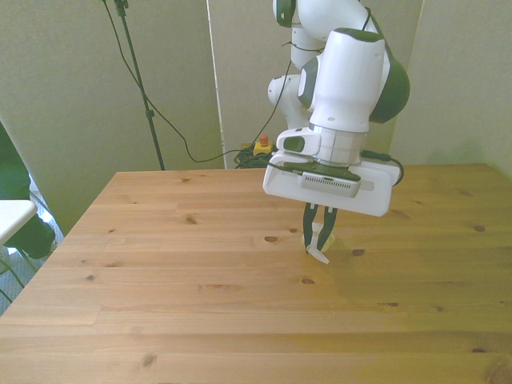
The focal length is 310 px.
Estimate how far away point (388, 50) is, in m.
0.552
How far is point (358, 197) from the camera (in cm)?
48.0
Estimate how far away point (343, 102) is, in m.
0.420
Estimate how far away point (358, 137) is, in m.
0.437
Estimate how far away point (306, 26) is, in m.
0.637
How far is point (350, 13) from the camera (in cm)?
58.5
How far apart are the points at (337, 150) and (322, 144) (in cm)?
2.2
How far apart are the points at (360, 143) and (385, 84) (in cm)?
12.4
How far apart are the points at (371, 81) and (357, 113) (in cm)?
4.3
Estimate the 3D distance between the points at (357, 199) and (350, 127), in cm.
11.6
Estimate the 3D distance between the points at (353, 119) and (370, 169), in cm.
8.2
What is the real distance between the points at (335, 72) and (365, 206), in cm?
20.3
